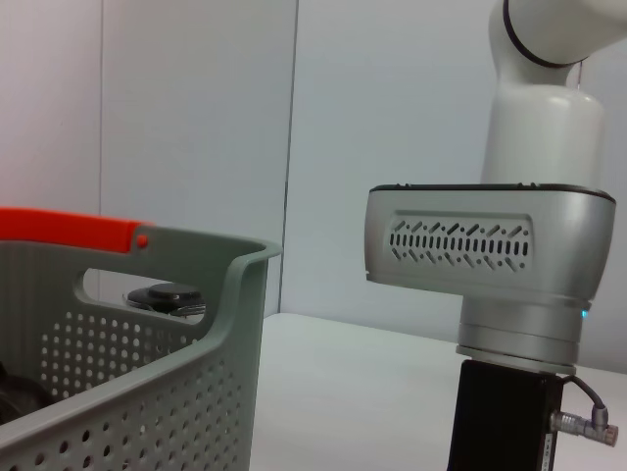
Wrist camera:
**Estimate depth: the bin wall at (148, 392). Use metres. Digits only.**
0.245

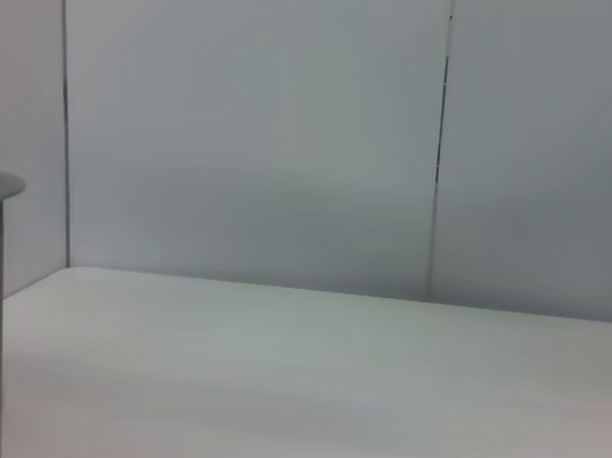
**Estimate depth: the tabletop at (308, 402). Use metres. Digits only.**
0.568

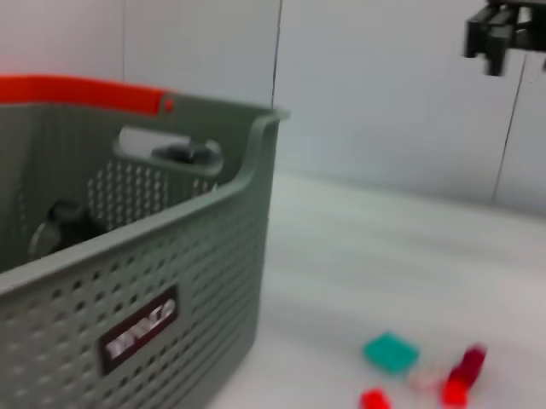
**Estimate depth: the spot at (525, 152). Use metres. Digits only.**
0.795

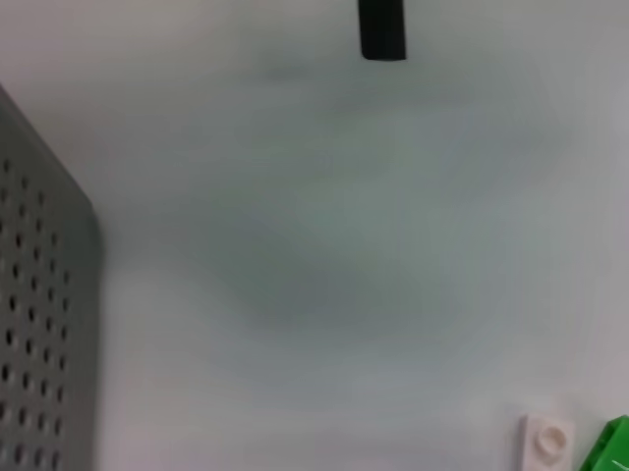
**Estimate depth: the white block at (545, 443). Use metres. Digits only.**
0.200

